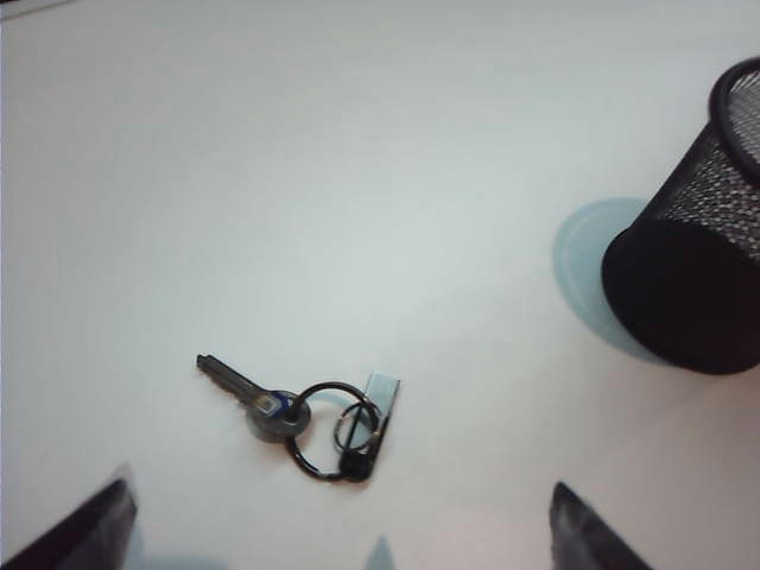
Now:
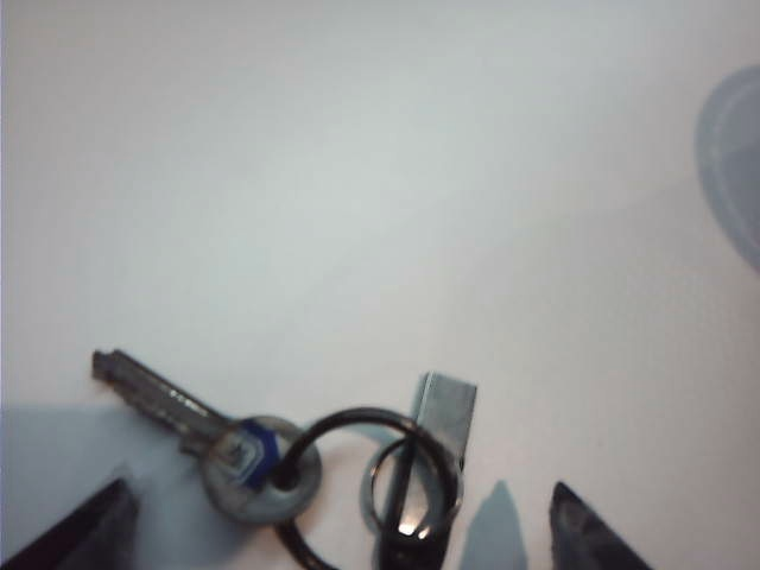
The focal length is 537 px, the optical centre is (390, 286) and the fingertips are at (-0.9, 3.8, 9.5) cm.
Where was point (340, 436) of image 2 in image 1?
[322, 403]
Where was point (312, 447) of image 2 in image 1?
[306, 403]
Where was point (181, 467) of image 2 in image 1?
[237, 413]
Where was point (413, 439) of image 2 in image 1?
[361, 403]
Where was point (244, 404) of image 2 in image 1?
[273, 384]
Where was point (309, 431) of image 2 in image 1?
[304, 392]
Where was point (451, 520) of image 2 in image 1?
[377, 444]
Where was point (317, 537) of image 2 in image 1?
[307, 453]
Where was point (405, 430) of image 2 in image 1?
[355, 394]
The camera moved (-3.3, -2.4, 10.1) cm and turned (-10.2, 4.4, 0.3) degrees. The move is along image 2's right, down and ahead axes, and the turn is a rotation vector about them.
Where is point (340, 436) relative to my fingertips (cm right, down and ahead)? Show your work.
Same point in image 1: (322, 403)
Lens distortion: small
Corrected for the turn = (322, 403) rotated by (10.2, -4.4, -0.3) degrees = (282, 307)
Shift in y = 307 − 436 = -129 px
Pixels from centre = 307 − 286 = 21 px
Depth = (focal length × move down − pixels from centre × move ahead) / shift = (537 × (-2.4) − 21 × 10.1) / (-129) = (-1288.8 − 212.1) / (-129) = -1500.9 / (-129) = 11.6 cm
Right of the camera = (x − centre x) × depth / focal length = (340 − 390) × 11.6 / 537 = -1.1 cm
Down from the camera = (y − centre y) × depth / focal length = (436 − 286) × 11.6 / 537 = 3.2 cm
From the fingertips = (right, down, depth) − fingertips = (-1.1, 3.2, 11.6) − (-0.9, 3.8, 9.5) = (-0.2, -0.6, 2.1) cm
If I closed now, would that point be between the fingertips? no
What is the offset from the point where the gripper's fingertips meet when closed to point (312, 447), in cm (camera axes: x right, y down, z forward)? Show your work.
Same point in image 1: (306, 403)
Lens distortion: small
Corrected for the turn = (306, 403) rotated by (10.2, -4.4, -0.3) degrees = (266, 307)
Shift in y = 307 − 447 = -140 px
Pixels from centre = 307 − 286 = 21 px
Depth = (focal length × move down − pixels from centre × move ahead) / shift = (537 × (-2.4) − 21 × 10.1) / (-140) = (-1288.8 − 212.1) / (-140) = -1500.9 / (-140) = 10.7 cm
Right of the camera = (x − centre x) × depth / focal length = (312 − 390) × 10.7 / 537 = -1.6 cm
Down from the camera = (y − centre y) × depth / focal length = (447 − 286) × 10.7 / 537 = 3.2 cm
From the fingertips = (right, down, depth) − fingertips = (-1.6, 3.2, 10.7) − (-0.9, 3.8, 9.5) = (-0.7, -0.6, 1.2) cm
If I closed now, would that point be between the fingertips? maybe
